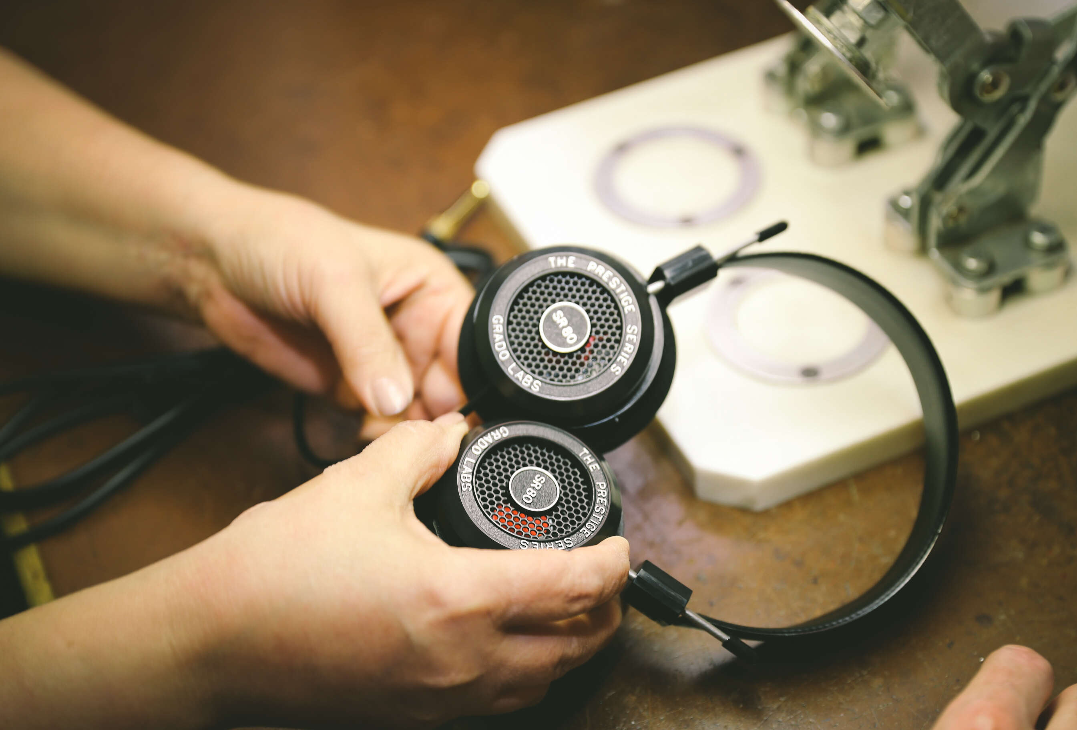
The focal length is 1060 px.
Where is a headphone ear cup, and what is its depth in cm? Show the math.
Location: (567, 345)
Edges: (467, 317), (671, 374)
Size in pixels = √((671 − 467)² + (374 − 317)²) = 212 px
Real size ≈ 6.7 cm
Depth = focal length × real size ÷ size in pixels = 1060 × 6.7 ÷ 212 = 33.5 cm
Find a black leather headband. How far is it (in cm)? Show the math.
Location: (932, 434)
Edges: (877, 608), (880, 285)
Size in pixels = √((880 − 877)² + (608 − 285)²) = 323 px
Real size ≈ 10.2 cm
Depth = focal length × real size ÷ size in pixels = 1060 × 10.2 ÷ 323 = 33.5 cm
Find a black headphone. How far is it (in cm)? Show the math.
Location: (605, 388)
Edges: (467, 392), (954, 452)
Size in pixels = √((954 − 467)² + (452 − 392)²) = 491 px
Real size ≈ 15.4 cm
Depth = focal length × real size ÷ size in pixels = 1060 × 15.4 ÷ 491 = 33.2 cm
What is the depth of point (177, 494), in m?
0.406
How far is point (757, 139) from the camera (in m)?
0.481
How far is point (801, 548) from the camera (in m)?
0.369
